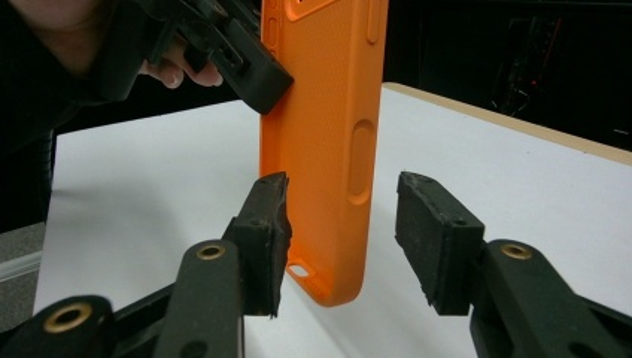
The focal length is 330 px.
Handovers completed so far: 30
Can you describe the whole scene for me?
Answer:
An orange phone case is held upright above a white tabletop by a black gripping tool, with part of a person's hand visible behind it at the upper left. Two dark gripper jaws reach in from the bottom of the view, one on each side of the case. The background beyond the table is mostly dark.
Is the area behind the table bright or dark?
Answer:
The area behind the table is mostly dark.
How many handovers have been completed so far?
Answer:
30 handovers have been completed so far.
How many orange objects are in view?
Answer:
There is one orange object in view.
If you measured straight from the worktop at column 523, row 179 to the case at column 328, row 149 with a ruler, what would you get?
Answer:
27.2cm
